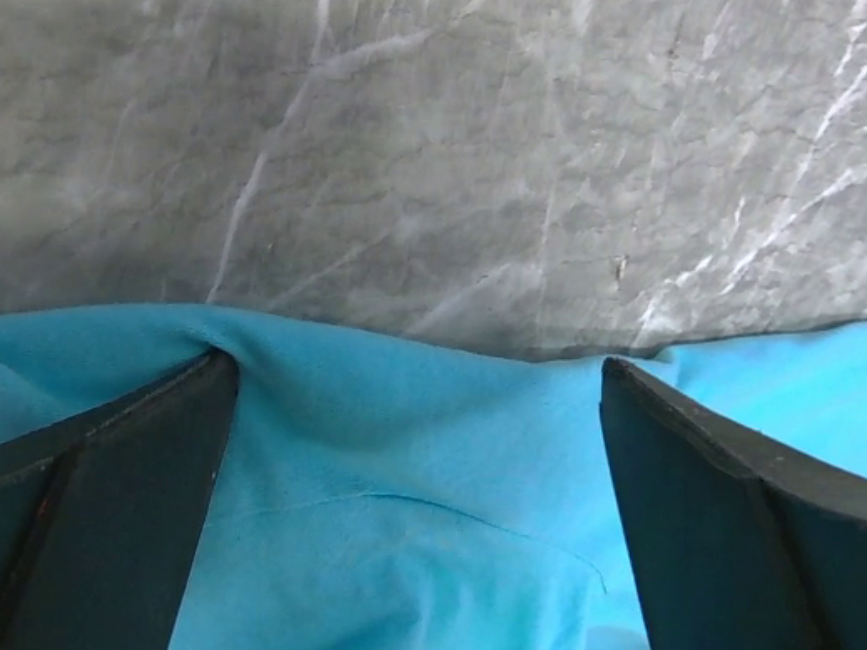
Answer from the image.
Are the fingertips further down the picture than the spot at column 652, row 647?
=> No.
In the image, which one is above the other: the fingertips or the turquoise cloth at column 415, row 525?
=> The fingertips.
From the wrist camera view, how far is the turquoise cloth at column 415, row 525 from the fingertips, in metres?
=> Roughly 0.060 m.
